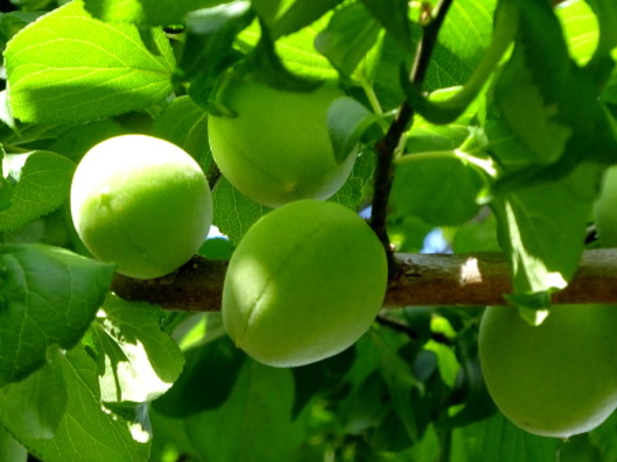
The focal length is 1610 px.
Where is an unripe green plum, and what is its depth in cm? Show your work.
Pixel: (303, 284)
Opposite edges: (242, 348), (363, 221)
Apparent size = sqrt((363 - 242)^2 + (348 - 221)^2) = 175 px
Real size: about 3.8 cm
Depth = focal length * real size / apparent size = 1610 * 3.8 / 175 = 35.0 cm
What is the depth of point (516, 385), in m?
0.38
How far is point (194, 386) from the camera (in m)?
0.61
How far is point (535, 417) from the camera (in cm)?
37.8
